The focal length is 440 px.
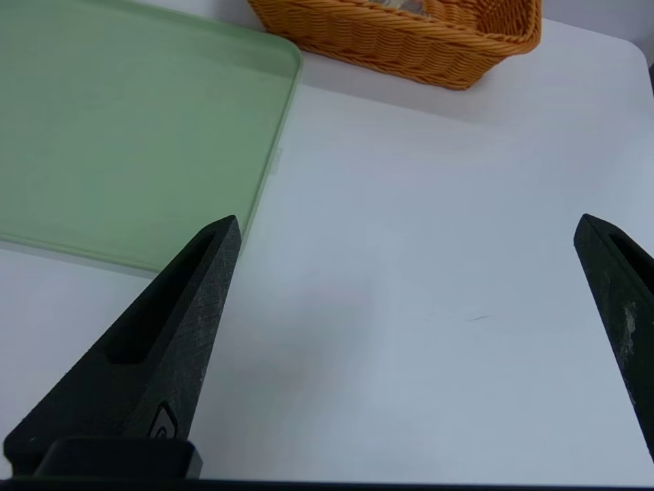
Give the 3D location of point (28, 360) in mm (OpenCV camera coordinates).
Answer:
(-196, 76, 309)

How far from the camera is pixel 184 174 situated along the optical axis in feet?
1.238

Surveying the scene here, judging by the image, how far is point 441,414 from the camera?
1.009 ft

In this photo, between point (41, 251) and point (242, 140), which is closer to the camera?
point (41, 251)

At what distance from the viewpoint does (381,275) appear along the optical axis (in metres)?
0.352

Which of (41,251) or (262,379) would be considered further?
(41,251)

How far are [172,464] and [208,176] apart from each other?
341mm

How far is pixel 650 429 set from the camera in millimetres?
78

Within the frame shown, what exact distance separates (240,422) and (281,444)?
0.030 m

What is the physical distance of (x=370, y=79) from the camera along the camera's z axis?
1.462 feet

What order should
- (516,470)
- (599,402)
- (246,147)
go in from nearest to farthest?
(516,470) < (599,402) < (246,147)

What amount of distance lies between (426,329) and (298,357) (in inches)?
3.92

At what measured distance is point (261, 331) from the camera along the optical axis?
12.83 inches

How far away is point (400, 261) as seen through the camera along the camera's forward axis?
359mm

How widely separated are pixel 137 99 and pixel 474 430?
0.391 meters

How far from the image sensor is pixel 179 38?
1.459ft

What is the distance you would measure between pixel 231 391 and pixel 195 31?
1.144 ft

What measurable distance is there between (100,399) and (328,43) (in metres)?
0.430

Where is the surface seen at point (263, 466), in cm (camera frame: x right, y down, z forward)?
(-4.0, 14.2, 28.7)

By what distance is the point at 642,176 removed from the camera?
41.9 centimetres

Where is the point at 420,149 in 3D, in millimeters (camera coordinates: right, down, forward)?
(89, -90, 412)

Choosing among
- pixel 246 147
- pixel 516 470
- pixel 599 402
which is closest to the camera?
pixel 516 470

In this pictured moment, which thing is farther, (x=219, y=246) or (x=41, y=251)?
(x=41, y=251)
